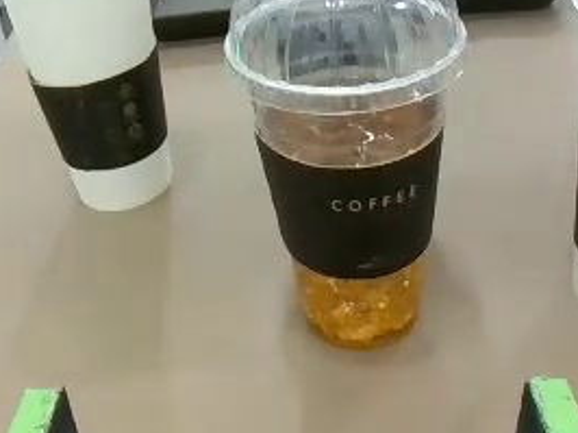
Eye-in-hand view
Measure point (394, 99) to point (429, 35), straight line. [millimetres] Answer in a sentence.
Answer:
Between point (394, 99) and point (429, 35), the distance is 27 mm.
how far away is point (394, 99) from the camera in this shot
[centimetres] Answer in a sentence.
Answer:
Point (394, 99) is at a depth of 25.8 cm.
